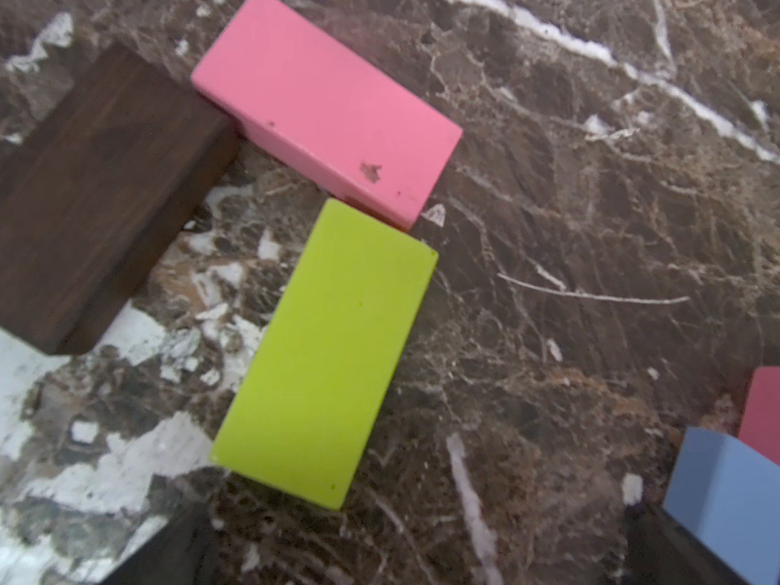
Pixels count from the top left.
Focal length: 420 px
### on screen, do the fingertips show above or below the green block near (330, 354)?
The fingertips appear below the green block near (330, 354) in the frame.

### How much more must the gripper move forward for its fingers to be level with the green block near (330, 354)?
About 17 mm along the axis.

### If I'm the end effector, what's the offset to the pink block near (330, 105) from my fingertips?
That's 23 mm to the left, 79 mm up and 48 mm forward.

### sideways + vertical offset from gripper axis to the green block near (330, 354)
The offset is 21 mm to the left and 32 mm up.

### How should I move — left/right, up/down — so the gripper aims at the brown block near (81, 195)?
Roughly 71 mm to the left and 65 mm up.

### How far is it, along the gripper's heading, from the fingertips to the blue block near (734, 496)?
That'd be 17 mm.

